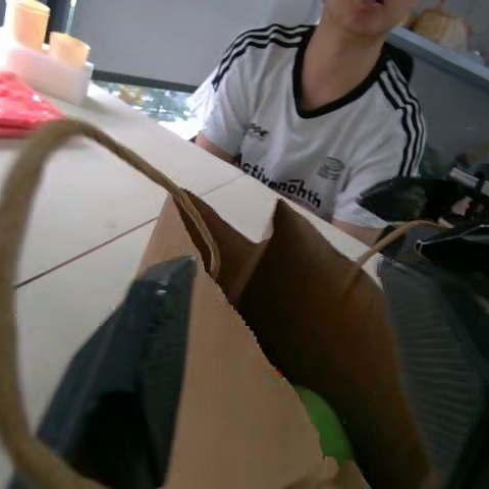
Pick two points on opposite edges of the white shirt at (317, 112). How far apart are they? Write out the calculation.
Actual span ≈ 43.5 cm
Edge pixels: (222, 59), (417, 169)
Apparent span = √((417 - 222)² + (169 - 59)²) = 224 px
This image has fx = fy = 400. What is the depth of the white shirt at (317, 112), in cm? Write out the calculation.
Depth = focal length · actual span / apparent span = 400 · 43.5 / 224 = 77.7 cm
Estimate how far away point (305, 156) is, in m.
0.805
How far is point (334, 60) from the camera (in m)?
0.717
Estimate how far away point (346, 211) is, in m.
0.771
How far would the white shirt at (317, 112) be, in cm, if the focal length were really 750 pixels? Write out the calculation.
Depth = focal length · actual span / apparent span = 750 · 43.5 / 224 = 145.6 cm
